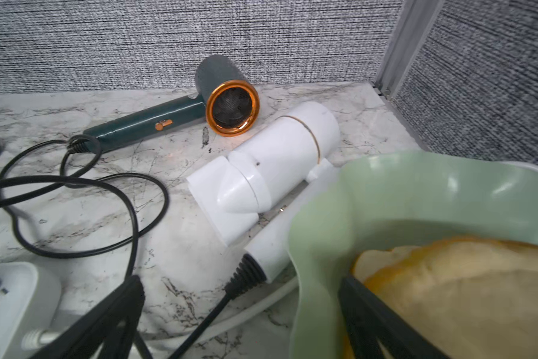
Looking at the image, how far left or right of the fingertips is the white power strip near (x=19, y=311)? (in centimetres)
15.5 cm left
Need the vertical delta between the gripper's pointing axis and the white power strip near (x=19, y=311) in gripper coordinates. (in centimetres)
5.3 cm down
If the end effector travels 0.9 cm straight along where it's pointed, does it stop short of the white power strip near (x=19, y=311)?
Yes
